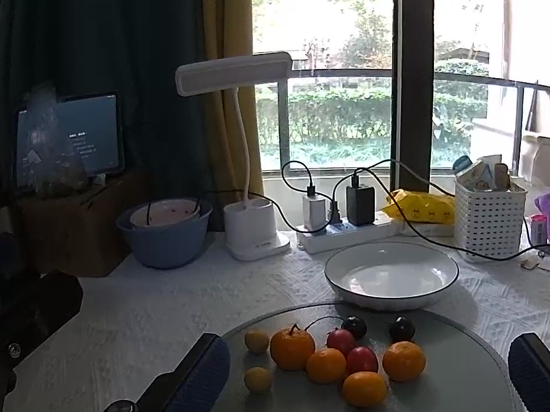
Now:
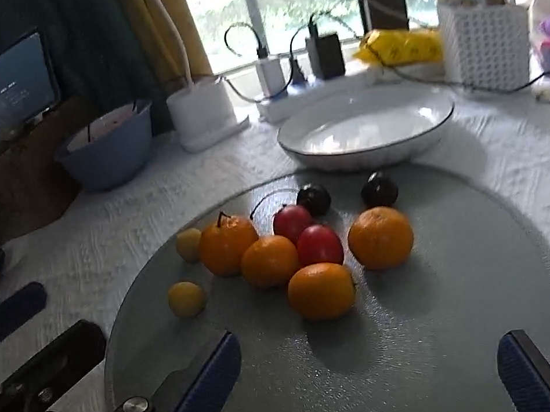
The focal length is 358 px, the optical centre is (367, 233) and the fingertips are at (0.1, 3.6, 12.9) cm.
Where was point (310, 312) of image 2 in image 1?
[356, 401]
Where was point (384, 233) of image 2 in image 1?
[408, 358]
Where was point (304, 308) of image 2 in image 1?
[353, 399]
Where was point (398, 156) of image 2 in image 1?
[415, 305]
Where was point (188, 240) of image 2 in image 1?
[257, 338]
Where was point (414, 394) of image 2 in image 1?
out of view
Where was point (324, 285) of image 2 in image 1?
[368, 386]
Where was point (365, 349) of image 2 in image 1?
out of view
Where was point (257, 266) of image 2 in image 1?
[318, 368]
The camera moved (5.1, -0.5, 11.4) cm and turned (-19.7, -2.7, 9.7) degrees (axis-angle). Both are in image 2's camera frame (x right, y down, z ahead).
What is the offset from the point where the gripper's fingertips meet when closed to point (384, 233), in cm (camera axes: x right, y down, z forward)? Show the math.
Match in image 1: (408, 358)
Lens distortion: too large to triangulate
Depth ≈ 20.6 cm
Right of the camera = (x - centre x) * depth / focal length = (384 - 367) * 20.6 / 358 = 1.0 cm
Down from the camera = (y - centre y) * depth / focal length = (233 - 233) * 20.6 / 358 = 0.0 cm
Offset = (right, down, depth) - fingertips = (1.0, 0.0, 20.6) - (0.1, 3.6, 12.9) = (0.9, -3.6, 7.7) cm
Would closing now pinch that exact spot? no
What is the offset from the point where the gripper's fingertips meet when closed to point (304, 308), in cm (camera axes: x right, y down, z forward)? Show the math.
Match in image 1: (353, 399)
Lens distortion: significant, but it mostly cancels in the depth
Without the rotation = (353, 399) rotated by (19.7, 2.7, -9.7) degrees = (386, 265)
Shift in x = 386 - 304 = 82 px
Pixels from centre = 386 - 367 = 19 px
Depth = (focal length * move right - pixels from centre * move ahead) / shift = (358 * 5.1 - 19 * 11.4) / 82 = (1825.8 - 216.6) / 82 = 1609.2 / 82 = 19.6 cm
Right of the camera = (x - centre x) * depth / focal length = (304 - 367) * 19.6 / 358 = -3.4 cm
Down from the camera = (y - centre y) * depth / focal length = (308 - 233) * 19.6 / 358 = 4.1 cm
Offset = (right, down, depth) - fingertips = (-3.4, 4.1, 19.6) - (0.1, 3.6, 12.9) = (-3.5, 0.5, 6.7) cm
Would closing now pinch that exact spot? no
